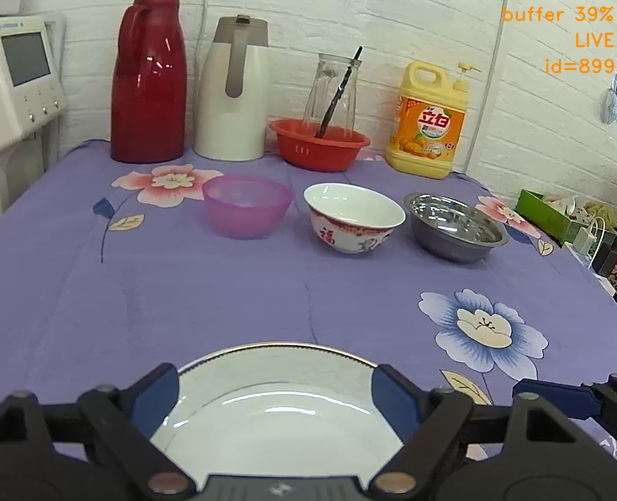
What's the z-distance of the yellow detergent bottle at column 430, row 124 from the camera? 73.2 cm
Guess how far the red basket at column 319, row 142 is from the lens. 62.2 cm
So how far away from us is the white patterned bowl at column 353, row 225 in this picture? 37.9 cm
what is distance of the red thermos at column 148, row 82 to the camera 54.8 cm
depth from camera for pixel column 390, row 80 78.4 cm
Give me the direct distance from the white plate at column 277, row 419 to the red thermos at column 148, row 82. 56.1 cm
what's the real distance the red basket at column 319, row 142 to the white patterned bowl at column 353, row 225 28.9 cm
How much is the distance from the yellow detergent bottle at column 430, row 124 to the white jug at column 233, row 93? 39.9 cm
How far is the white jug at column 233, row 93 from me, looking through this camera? 56.7 cm
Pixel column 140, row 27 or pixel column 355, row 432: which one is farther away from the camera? Pixel column 140, row 27
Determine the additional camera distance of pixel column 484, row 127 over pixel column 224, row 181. 42.1 cm
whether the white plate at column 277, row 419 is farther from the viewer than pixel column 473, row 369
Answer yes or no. No
